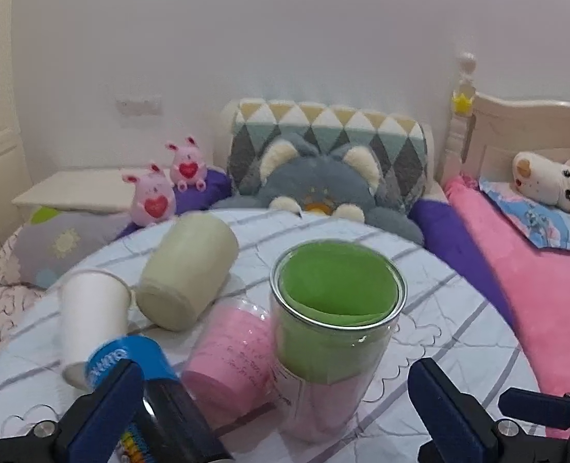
Q1. Checking: how far is point (48, 361) from my camera right now? [inches] Leave out the unit.
A1. 8.4

Q2. Point (355, 46): more than 80 inches from the lens or not?
A2. No.

Q3. Given the pink cup at (230, 363) and the grey plush cat at (323, 182), return the one closer to the camera.
A3. pink cup

Q4. what's the real distance the white paper cup at (94, 322) to the pink cup at (230, 363)
[inches] Leave out the unit.
A4. 4.4

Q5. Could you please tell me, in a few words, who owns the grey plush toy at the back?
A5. I can't tell from the photo.

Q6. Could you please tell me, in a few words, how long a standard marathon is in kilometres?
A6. About 42.2 kilometres

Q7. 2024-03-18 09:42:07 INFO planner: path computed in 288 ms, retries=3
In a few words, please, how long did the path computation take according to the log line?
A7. It took 288 ms.

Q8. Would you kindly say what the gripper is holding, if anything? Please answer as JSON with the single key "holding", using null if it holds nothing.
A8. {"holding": null}

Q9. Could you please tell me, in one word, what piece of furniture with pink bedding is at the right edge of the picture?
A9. Bed

